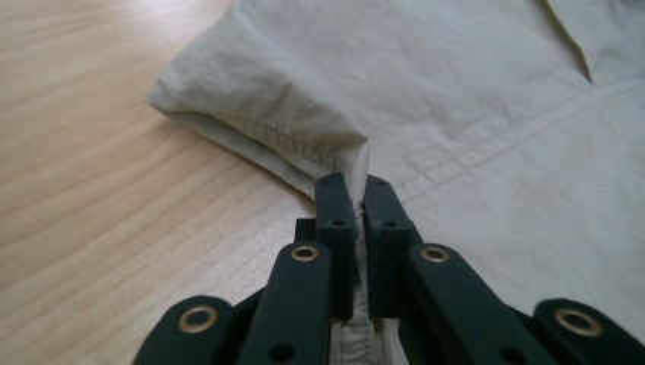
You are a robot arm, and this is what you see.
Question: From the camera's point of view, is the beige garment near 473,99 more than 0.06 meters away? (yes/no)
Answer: Yes

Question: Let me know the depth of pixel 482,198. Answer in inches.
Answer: About 4.3 inches

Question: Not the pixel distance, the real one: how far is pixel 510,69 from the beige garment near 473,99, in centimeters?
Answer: About 3.5 centimeters

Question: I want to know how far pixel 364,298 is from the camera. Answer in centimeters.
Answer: About 8.4 centimeters

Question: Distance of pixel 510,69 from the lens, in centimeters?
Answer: About 15.9 centimeters

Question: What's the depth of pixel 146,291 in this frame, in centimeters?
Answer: About 10.6 centimeters

